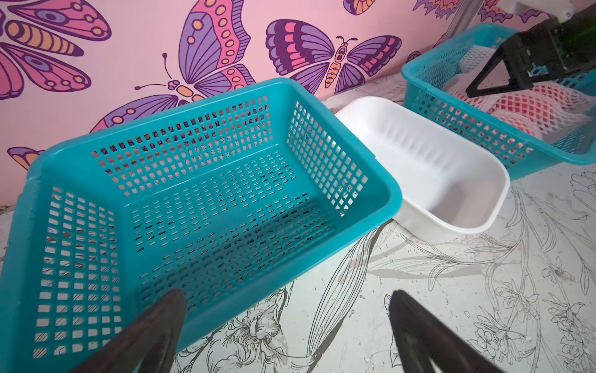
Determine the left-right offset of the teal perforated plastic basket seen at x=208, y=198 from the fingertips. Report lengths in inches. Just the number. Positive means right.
-5.0
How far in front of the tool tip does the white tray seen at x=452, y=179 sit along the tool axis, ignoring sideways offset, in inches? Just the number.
9.9
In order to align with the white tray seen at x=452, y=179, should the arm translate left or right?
right
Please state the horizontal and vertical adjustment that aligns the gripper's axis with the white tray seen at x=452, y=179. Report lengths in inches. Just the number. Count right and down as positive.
(10.9, 2.6)
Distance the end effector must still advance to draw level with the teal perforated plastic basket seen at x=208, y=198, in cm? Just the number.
22.2
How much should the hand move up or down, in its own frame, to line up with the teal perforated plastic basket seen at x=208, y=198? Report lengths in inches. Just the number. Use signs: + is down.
3.2
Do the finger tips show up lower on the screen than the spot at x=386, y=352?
no
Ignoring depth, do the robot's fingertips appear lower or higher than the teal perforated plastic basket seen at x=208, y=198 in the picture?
lower
